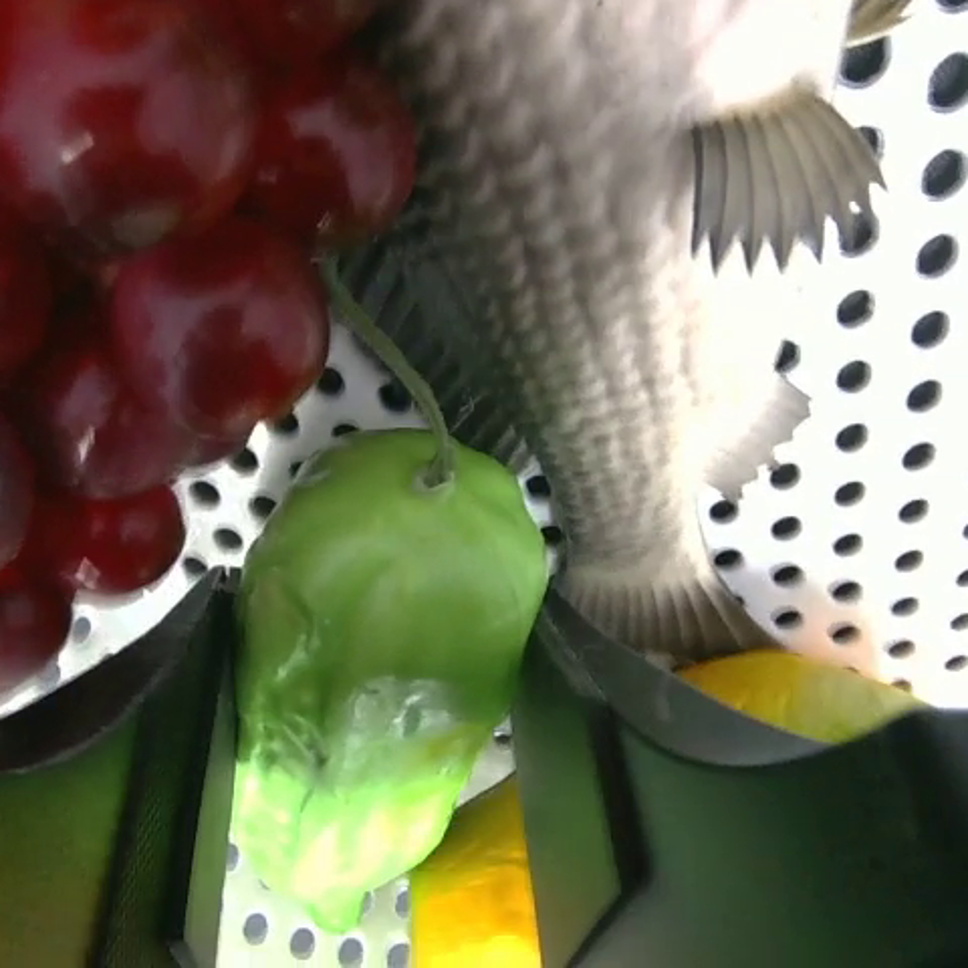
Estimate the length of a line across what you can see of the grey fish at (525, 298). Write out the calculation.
Physical size ≈ 5.4 cm
Edge pixels: (346, 277), (782, 330)
Size in the image = √((782 − 346)² + (330 − 277)²) = 439 px
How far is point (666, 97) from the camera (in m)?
0.07
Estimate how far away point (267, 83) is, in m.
0.07
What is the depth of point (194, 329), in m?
0.07
